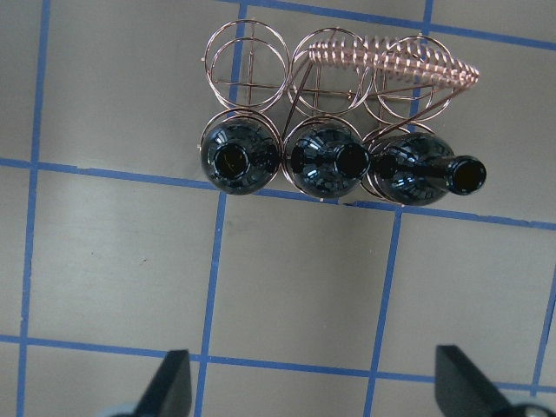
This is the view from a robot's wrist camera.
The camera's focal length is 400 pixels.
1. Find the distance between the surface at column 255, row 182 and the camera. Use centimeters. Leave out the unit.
38.1
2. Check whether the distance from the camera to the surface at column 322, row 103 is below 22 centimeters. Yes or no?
No
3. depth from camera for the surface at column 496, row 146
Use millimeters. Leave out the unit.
539
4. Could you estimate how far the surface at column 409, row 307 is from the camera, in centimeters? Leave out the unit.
55.8
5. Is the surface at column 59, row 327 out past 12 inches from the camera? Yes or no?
Yes
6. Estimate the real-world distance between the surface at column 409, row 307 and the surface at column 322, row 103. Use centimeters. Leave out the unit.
30.3
